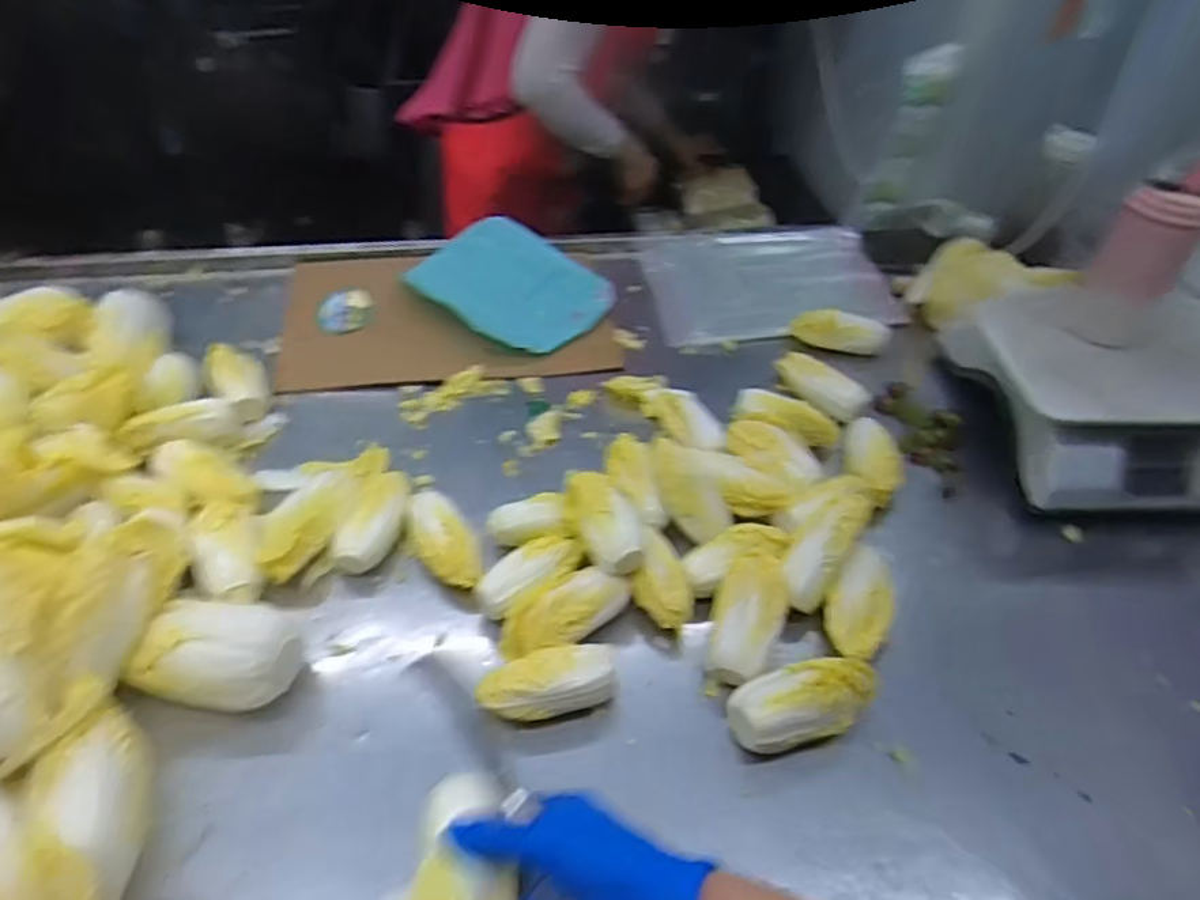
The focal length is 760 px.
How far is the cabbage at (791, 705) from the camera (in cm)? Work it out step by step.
Edges: (728, 727), (876, 679)
Actual size ≈ 12.4 cm
Size in the image = √((876 − 728)² + (727 − 679)²) = 156 px
Depth = focal length × actual size ÷ size in the image = 760 × 12.4 ÷ 156 = 60.4 cm
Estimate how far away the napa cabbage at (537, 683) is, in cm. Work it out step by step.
Edges: (477, 703), (615, 666)
Actual size ≈ 11.6 cm
Size in the image = √((615 − 477)² + (703 − 666)²) = 143 px
Depth = focal length × actual size ÷ size in the image = 760 × 11.6 ÷ 143 = 61.7 cm
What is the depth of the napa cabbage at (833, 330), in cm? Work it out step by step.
Edges: (791, 321), (887, 344)
Actual size ≈ 12.5 cm
Size in the image = √((887 − 791)² + (344 − 321)²) = 99 px
Depth = focal length × actual size ÷ size in the image = 760 × 12.5 ÷ 99 = 96.0 cm
